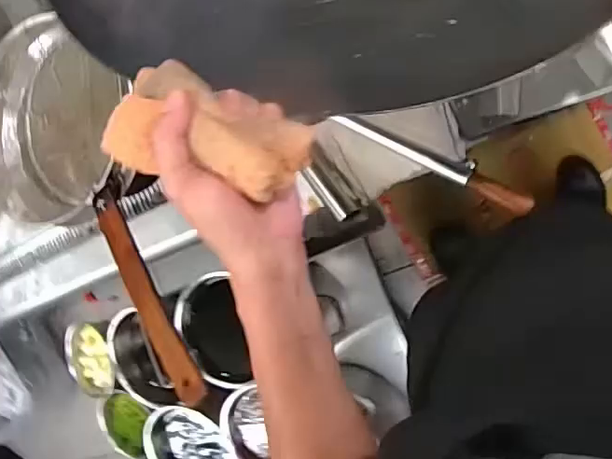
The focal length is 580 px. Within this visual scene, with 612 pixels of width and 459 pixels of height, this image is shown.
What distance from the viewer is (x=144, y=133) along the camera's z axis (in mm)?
354

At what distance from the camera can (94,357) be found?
0.918 meters

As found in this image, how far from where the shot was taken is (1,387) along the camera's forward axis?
1.852 metres

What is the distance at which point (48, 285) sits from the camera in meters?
0.998

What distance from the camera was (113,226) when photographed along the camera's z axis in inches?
28.46

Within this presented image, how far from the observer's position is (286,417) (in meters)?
0.397

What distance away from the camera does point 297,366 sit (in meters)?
0.388
